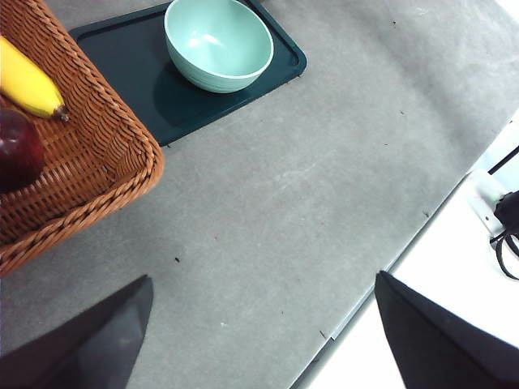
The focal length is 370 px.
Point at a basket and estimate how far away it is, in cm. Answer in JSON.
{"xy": [90, 162], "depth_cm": 34.4}
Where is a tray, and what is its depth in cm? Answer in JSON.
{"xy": [139, 66], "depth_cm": 41.6}
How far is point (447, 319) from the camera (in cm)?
8.8
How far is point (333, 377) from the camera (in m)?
0.348
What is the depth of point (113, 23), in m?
0.423
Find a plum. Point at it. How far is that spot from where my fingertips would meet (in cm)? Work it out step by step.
Where the fingertips would meet: at (268, 283), depth ≈ 12.3 cm
Plum: at (18, 151), depth ≈ 27.3 cm
Ahead = object depth - fingertip depth = 27.3 - 12.3 = 15.0 cm
Right of the fingertips ≈ -18.4 cm
Down from the fingertips ≈ -6.2 cm
Distance = √(ahead² + right² + down²) = √(15.0² + (-18.4)² + (-6.2)²) = 24.5 cm
